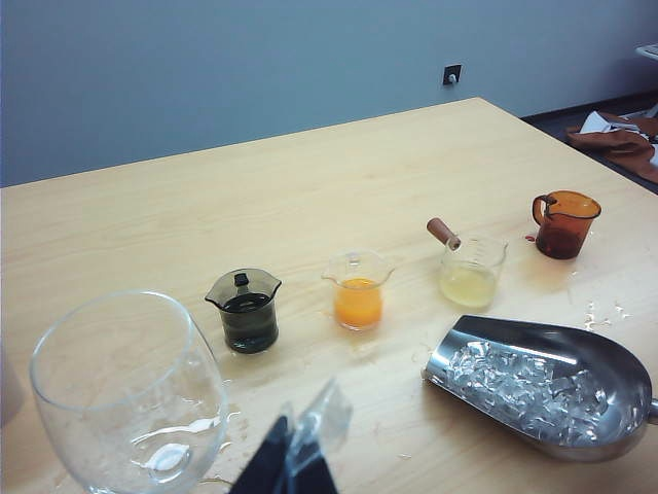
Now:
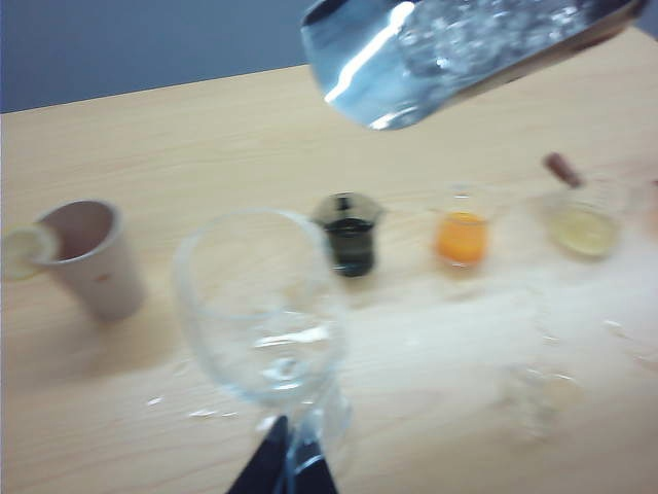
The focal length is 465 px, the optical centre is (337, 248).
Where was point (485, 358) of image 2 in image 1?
[388, 421]
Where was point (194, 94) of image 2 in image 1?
[88, 182]
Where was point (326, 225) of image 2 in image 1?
[220, 303]
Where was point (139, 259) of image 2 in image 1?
[18, 360]
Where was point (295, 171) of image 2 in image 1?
[194, 251]
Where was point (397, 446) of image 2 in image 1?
out of view
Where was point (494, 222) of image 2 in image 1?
[387, 285]
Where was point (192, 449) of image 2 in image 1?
out of view
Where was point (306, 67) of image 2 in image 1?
[205, 151]
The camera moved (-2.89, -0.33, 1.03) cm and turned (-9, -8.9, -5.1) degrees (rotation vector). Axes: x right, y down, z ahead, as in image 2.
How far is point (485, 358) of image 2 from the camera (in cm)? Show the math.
Same point in image 1: (388, 421)
Lens distortion: small
With the camera's turn undone = (388, 421) rotated by (9, 8.9, 5.1) degrees = (447, 352)
Disparity in x = 447 - 485 = -38 px
Pixels from centre = 447 - 337 = 110 px
Depth = (focal length * move right - pixels from centre * move ahead) / disparity = (465 * (-2.89) - 110 * 1.03) / (-38) = (-1343.85 - 113.3) / (-38) = -1457.15 / (-38) = 38.3 cm
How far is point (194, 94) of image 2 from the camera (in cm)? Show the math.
Same point in image 1: (88, 182)
Lens distortion: small
With the camera's turn undone = (88, 182) rotated by (9, 8.9, 5.1) degrees = (177, 94)
Disparity in x = 177 - 194 = -17 px
Pixels from centre = 177 - 337 = -160 px
Depth = (focal length * move right - pixels from centre * move ahead) / disparity = (465 * (-2.89) - (-160) * 1.03) / (-17) = (-1343.85 - (-164.8)) / (-17) = -1179.05 / (-17) = 69.4 cm
